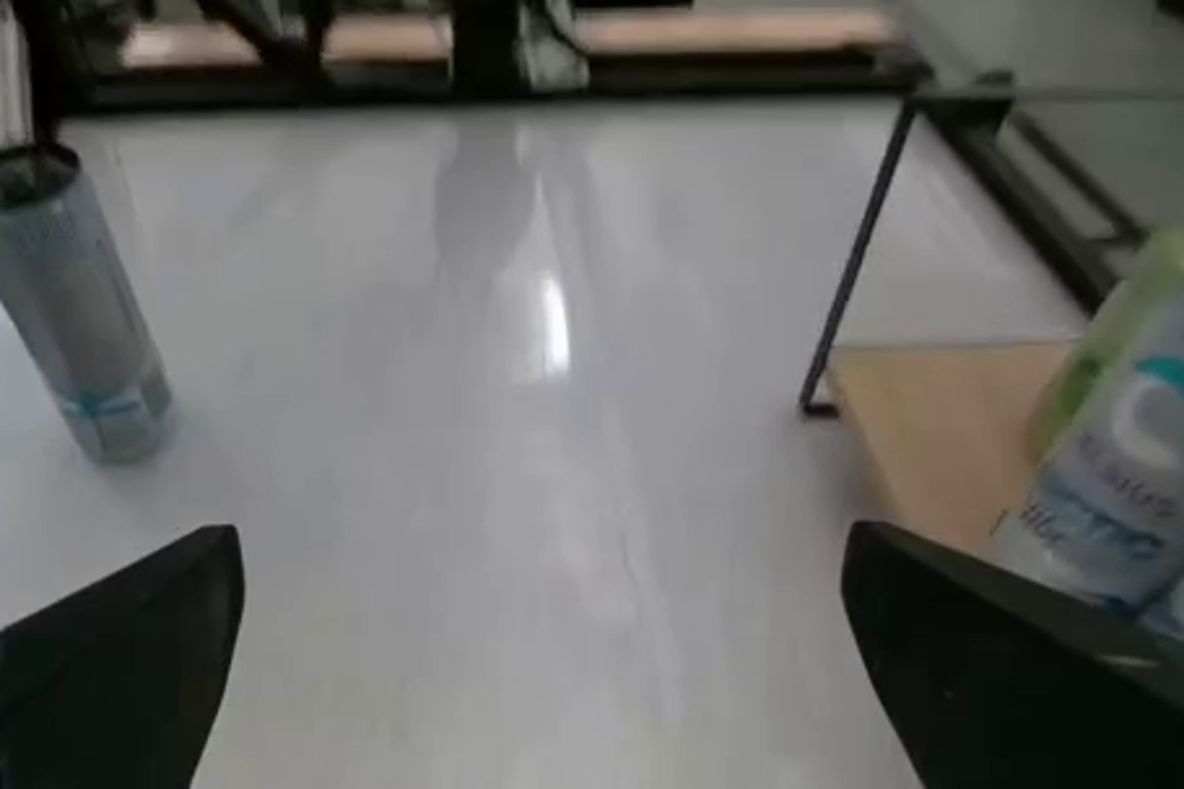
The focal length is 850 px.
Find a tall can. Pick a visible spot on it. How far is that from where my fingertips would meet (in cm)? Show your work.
Where the fingertips would meet: pixel (553, 581), depth ≈ 10.9 cm
Tall can: pixel (22, 190), depth ≈ 36.1 cm
Forward = object depth − fingertip depth = 36.1 − 10.9 = 25.2 cm
Right of the fingertips ≈ -20.4 cm
Down from the fingertips ≈ -12.5 cm
Total distance = √(forward² + right² + down²) = √(25.2² + (-20.4)² + (-12.5)²) = 34.7 cm
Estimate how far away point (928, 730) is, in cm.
9.2
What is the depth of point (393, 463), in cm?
45.3
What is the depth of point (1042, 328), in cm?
51.8
